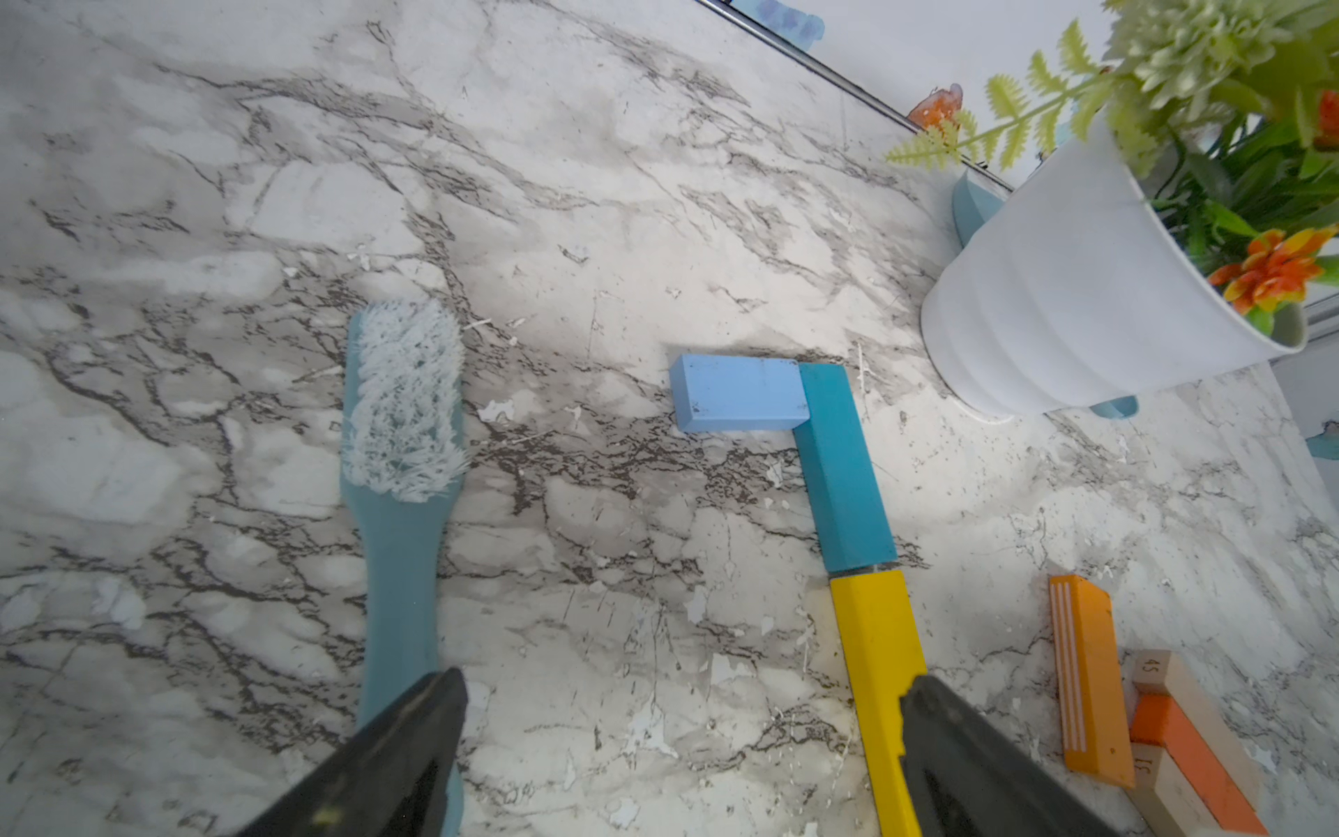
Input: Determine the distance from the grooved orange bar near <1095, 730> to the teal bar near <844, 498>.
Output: About 161 millimeters.
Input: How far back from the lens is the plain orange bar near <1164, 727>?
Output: That's 241 millimeters.
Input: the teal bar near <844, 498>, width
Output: It's about 30 millimeters across.
